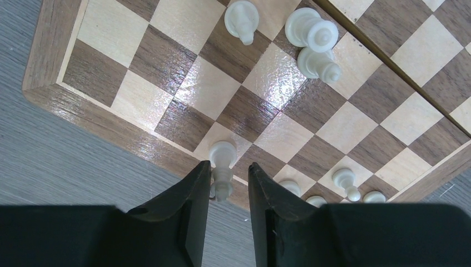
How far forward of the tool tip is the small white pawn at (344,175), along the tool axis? About 0.8 centimetres.
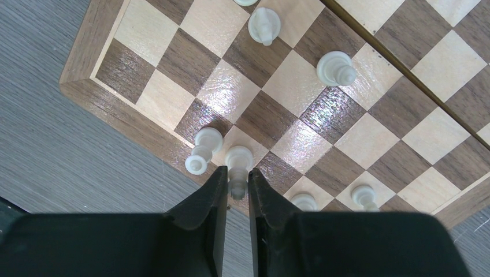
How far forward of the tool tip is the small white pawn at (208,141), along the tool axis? About 2.2 centimetres.
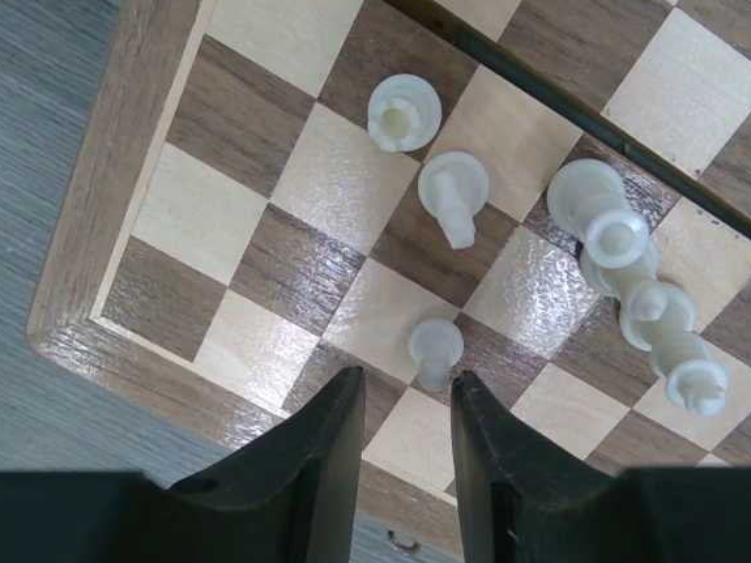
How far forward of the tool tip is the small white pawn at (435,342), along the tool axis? About 1.5 centimetres.
